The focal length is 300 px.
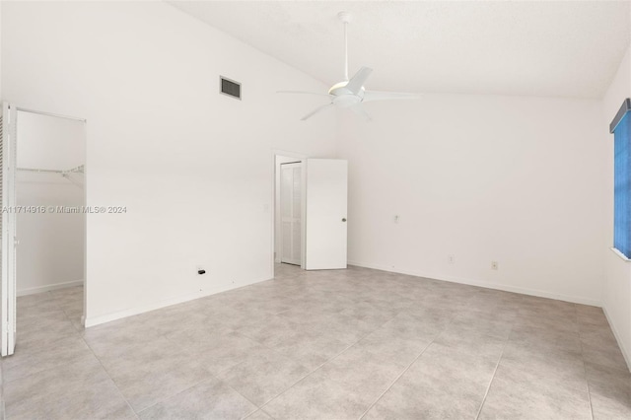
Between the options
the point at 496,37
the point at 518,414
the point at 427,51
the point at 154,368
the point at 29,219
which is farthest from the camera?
the point at 29,219

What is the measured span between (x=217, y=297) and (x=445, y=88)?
4327mm

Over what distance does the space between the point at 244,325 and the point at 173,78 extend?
2909 millimetres

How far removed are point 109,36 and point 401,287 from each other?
4.62m

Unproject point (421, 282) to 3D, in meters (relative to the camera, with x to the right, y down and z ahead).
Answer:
(1.66, 1.14, 4.66)

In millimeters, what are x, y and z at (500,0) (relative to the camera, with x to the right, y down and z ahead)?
(1376, -1560, 2215)

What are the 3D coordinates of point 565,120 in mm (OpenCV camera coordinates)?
(3197, -1141, 3805)

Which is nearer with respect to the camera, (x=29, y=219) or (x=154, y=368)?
(x=154, y=368)

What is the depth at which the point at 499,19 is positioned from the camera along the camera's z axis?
242 cm

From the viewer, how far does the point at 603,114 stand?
3.54 m

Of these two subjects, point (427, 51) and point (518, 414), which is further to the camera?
point (427, 51)

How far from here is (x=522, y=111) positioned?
13.4ft

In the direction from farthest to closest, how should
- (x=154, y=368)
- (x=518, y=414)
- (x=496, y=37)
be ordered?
(x=496, y=37), (x=154, y=368), (x=518, y=414)

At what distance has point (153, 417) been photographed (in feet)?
5.57

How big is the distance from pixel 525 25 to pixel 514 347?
270cm

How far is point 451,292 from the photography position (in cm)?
416

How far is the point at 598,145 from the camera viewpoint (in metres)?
3.62

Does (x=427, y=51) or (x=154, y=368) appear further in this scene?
(x=427, y=51)

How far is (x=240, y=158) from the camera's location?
167 inches

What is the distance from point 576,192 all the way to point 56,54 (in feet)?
19.2

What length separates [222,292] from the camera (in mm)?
4043

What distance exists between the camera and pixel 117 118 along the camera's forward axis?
3.08 metres

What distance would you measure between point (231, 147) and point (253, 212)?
39.4 inches
